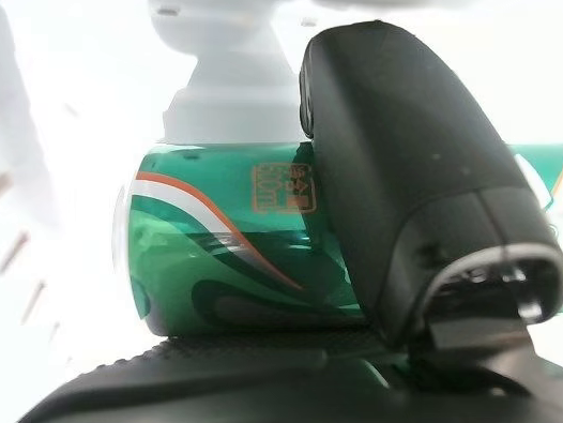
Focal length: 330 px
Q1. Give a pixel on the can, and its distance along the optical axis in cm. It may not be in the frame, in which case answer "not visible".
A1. x=234, y=248, 7 cm

